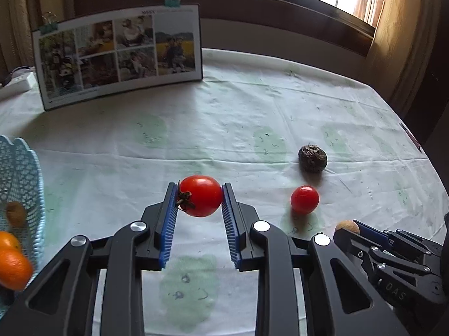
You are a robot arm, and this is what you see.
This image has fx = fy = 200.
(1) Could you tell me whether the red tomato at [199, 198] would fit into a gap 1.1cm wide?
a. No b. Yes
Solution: a. No
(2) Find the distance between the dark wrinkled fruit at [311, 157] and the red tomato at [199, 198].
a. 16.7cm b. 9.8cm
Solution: a. 16.7cm
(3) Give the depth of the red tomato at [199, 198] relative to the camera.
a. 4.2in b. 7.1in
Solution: a. 4.2in
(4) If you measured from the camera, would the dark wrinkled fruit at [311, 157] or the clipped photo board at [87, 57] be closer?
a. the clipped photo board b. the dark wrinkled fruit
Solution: b. the dark wrinkled fruit
